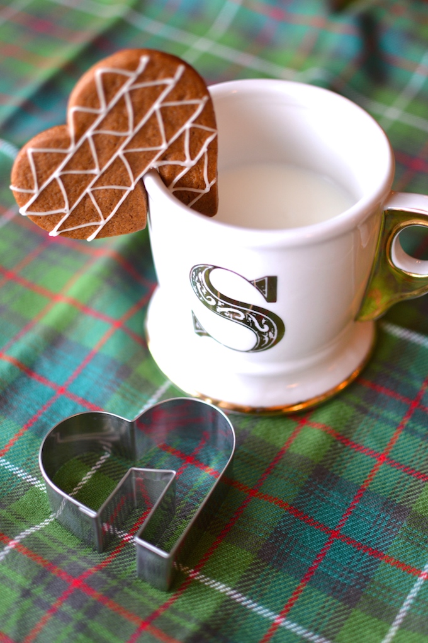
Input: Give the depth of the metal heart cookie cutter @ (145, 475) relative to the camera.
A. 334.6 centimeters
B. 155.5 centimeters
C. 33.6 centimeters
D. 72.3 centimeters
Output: C.
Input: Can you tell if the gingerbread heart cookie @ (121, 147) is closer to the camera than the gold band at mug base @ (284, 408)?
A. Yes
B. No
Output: A.
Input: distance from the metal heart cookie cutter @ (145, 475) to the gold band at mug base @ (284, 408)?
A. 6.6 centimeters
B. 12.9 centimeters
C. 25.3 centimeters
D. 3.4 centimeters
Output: A.
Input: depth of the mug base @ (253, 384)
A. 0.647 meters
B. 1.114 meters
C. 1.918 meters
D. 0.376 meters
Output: D.
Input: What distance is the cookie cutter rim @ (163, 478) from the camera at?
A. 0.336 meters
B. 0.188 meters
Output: A.
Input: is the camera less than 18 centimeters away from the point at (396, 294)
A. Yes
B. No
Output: B.
